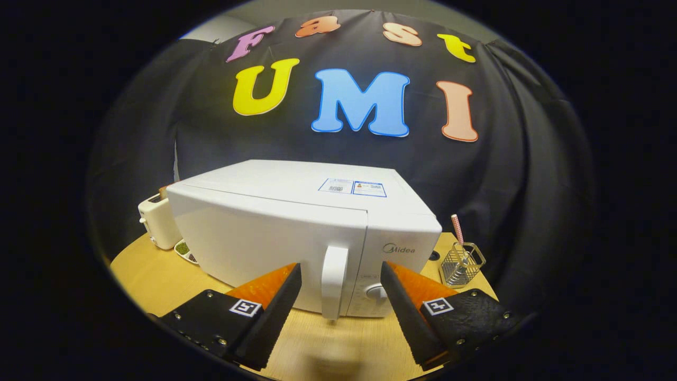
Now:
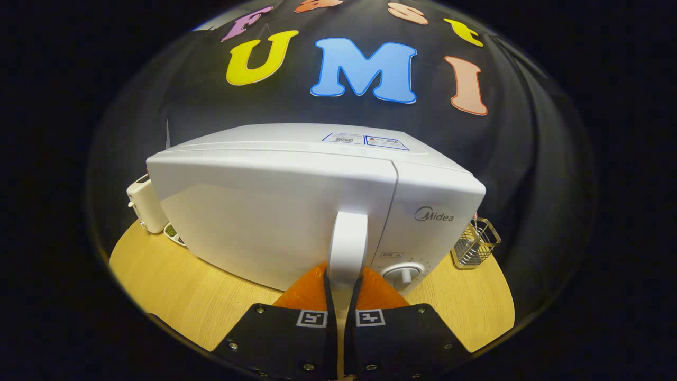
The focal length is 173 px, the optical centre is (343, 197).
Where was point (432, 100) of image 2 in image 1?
[424, 131]
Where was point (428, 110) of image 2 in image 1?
[419, 142]
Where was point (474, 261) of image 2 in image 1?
[462, 281]
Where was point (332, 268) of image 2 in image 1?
[323, 286]
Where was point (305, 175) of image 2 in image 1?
[305, 222]
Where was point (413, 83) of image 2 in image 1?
[405, 115]
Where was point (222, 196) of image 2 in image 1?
[242, 229]
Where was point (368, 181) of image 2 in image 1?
[347, 227]
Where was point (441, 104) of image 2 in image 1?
[432, 134]
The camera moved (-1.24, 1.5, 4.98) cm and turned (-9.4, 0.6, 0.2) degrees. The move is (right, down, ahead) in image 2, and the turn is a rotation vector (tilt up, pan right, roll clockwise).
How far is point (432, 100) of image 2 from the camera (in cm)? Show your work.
In image 1: (424, 131)
Lens distortion: too large to triangulate
Depth ≈ 41.5 cm
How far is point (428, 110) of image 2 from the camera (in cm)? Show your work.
In image 1: (419, 142)
Lens distortion: too large to triangulate
Depth ≈ 43.7 cm
